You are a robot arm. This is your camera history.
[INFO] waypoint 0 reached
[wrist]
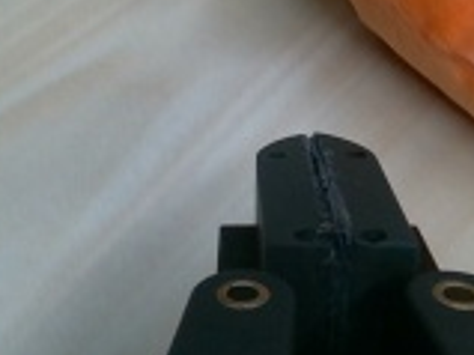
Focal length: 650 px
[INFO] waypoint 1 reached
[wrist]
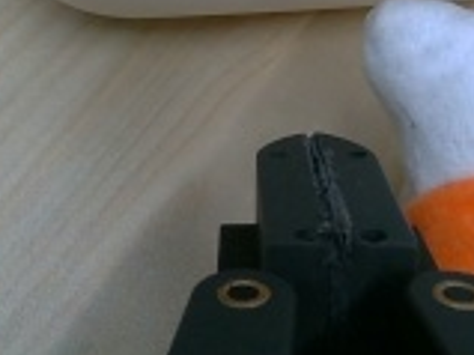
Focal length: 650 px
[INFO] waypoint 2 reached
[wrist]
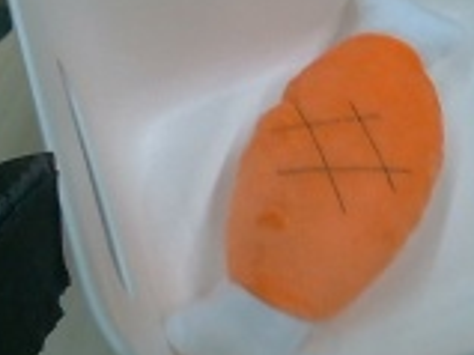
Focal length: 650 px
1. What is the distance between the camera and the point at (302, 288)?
about 24.5 cm
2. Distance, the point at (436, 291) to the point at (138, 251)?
about 12.7 cm
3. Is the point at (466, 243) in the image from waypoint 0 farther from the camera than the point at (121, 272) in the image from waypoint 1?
yes
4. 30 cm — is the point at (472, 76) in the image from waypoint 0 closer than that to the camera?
yes
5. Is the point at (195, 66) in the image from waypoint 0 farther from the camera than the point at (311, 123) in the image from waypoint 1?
yes
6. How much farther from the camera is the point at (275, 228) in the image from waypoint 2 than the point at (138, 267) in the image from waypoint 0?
10.1 cm
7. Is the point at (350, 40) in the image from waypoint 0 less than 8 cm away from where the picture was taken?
no
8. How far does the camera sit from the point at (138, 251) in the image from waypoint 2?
about 28.0 cm
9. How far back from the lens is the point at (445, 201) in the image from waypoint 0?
about 15.5 cm
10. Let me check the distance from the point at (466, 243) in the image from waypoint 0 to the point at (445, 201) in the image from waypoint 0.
about 1.1 cm
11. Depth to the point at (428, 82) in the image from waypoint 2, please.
about 27.2 cm
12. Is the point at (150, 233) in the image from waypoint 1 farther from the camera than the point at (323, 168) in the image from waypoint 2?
no
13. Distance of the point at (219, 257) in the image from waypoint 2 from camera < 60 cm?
yes
